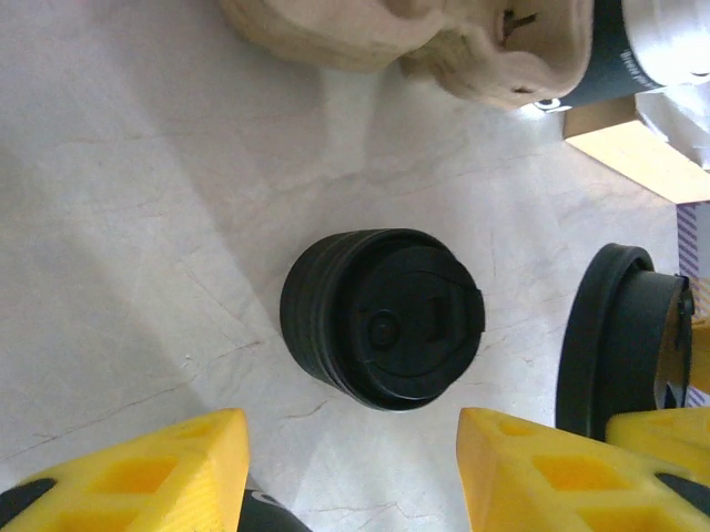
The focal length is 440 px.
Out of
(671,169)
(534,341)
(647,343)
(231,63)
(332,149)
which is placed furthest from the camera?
(671,169)

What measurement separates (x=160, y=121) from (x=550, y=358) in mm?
330

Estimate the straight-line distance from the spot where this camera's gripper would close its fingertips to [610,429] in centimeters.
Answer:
7.3

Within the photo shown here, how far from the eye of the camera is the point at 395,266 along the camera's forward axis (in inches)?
7.71

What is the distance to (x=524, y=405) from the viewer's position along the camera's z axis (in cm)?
33.9

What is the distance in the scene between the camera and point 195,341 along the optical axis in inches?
8.46

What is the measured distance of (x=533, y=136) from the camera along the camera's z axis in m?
0.347

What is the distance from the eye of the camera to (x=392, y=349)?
195mm

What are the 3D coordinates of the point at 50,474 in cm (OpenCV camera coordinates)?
(-4.5, 3.1, 6.5)

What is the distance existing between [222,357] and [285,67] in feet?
0.526

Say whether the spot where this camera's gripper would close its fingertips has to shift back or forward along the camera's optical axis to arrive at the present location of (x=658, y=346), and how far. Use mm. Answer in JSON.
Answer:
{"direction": "forward", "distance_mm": 22}

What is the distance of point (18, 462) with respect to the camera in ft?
0.586

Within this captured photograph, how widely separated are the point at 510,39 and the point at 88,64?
23.8cm

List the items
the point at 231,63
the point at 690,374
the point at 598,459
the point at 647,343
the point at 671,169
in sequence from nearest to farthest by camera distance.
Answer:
the point at 598,459 < the point at 647,343 < the point at 690,374 < the point at 231,63 < the point at 671,169

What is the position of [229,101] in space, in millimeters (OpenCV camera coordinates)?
(-62, -86, 223)

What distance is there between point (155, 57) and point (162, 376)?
152 mm

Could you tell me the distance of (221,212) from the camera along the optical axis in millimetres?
221

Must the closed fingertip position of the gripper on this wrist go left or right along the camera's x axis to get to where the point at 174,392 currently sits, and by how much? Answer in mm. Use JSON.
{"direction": "left", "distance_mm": 85}

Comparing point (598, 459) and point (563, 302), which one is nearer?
point (598, 459)

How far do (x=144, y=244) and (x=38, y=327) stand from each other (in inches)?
2.17

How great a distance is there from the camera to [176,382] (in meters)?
0.210

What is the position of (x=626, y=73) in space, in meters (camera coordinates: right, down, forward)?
(0.170, -0.119, 0.264)

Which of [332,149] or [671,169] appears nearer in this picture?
[332,149]

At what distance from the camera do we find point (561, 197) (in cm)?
36.5

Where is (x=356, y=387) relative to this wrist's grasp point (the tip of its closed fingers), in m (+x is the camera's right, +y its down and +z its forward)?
(0.003, 0.019, 0.104)

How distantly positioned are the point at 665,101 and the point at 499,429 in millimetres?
350

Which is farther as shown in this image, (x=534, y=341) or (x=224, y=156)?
(x=534, y=341)
